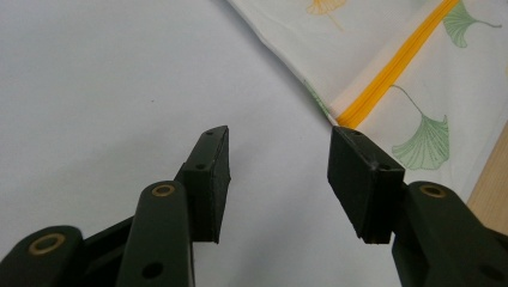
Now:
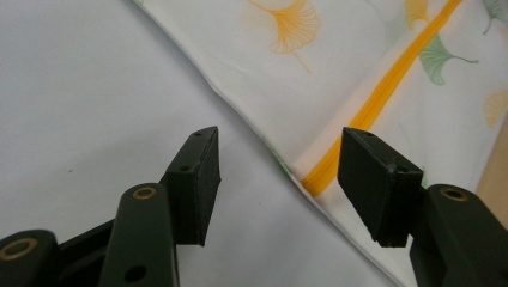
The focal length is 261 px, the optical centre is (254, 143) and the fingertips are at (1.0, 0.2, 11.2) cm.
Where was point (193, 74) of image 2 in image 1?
[242, 29]
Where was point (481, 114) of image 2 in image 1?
[503, 74]
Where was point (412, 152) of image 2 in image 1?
[434, 107]
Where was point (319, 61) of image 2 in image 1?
[350, 21]
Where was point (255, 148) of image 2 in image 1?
[296, 93]
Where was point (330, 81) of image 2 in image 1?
[360, 39]
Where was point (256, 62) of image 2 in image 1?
[295, 20]
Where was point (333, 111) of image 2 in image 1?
[364, 63]
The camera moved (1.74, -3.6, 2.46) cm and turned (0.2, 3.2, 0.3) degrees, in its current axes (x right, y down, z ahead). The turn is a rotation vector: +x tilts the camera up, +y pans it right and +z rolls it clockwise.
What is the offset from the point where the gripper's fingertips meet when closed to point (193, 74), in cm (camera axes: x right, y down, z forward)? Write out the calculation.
Match in image 1: (242, 29)
Lens distortion: small
Corrected for the turn = (242, 29) rotated by (-0.2, -3.2, -0.3) degrees = (227, 30)
Parallax in y = 30 − 74 = -44 px
Pixels from centre = 30 − 143 = -113 px
Depth = (focal length × move down − pixels from centre × move ahead) / parallax = (261 × (-3.6) − (-113) × 2.46) / (-44) = (-939.6 − (-277.98)) / (-44) = -661.62 / (-44) = 15.0 cm
Right of the camera = (x − centre x) × depth / focal length = (193 − 254) × 15.0 / 261 = -3.5 cm
Down from the camera = (y − centre y) × depth / focal length = (74 − 143) × 15.0 / 261 = -4.0 cm
Offset = (right, down, depth) − fingertips = (-3.5, -4.0, 15.0) − (1.0, 0.2, 11.2) = (-4.5, -4.2, 3.8) cm
Is that point where the fingertips would close? no
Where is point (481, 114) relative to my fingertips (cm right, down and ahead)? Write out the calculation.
Match in image 1: (503, 74)
Lens distortion: small
Corrected for the turn = (503, 74) rotated by (-0.2, -3.2, -0.3) degrees = (476, 77)
Parallax in y = 77 − 114 = -37 px
Pixels from centre = 77 − 143 = -66 px
Depth = (focal length × move down − pixels from centre × move ahead) / parallax = (261 × (-3.6) − (-66) × 2.46) / (-37) = (-939.6 − (-162.36)) / (-37) = -777.24 / (-37) = 21.0 cm
Right of the camera ≈ 18.5 cm
Down from the camera ≈ -2.4 cm
Offset = (right, down, depth) − fingertips = (18.5, -2.4, 21.0) − (1.0, 0.2, 11.2) = (17.5, -2.6, 9.8) cm
Is that point where the fingertips would close? no
